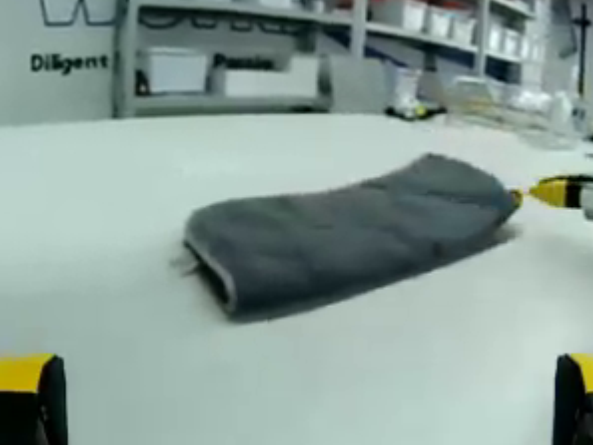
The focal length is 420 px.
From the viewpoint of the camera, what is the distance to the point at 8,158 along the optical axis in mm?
635

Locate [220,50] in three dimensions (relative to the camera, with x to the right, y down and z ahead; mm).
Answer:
(-558, -1230, 2859)

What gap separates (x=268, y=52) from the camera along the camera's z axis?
306.5cm

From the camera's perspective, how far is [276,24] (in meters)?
3.012

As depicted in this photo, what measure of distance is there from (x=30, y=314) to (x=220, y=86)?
252.8 cm

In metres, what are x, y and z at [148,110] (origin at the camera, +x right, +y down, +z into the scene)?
(-0.933, -0.684, 2.486)

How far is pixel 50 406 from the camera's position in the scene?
3.51 inches

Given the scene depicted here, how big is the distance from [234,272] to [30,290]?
0.538 ft

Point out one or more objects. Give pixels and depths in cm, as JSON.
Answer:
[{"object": "white bench", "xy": [318, 418], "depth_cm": 20.1}]

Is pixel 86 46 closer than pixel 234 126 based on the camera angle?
No

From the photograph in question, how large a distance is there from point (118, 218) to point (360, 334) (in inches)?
11.48

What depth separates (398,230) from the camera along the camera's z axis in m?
0.364

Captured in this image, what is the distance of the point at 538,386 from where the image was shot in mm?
213

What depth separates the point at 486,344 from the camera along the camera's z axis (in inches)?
10.16

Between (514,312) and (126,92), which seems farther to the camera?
(126,92)

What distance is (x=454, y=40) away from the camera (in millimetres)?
3287

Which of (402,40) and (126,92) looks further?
(402,40)

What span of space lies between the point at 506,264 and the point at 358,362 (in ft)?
0.700
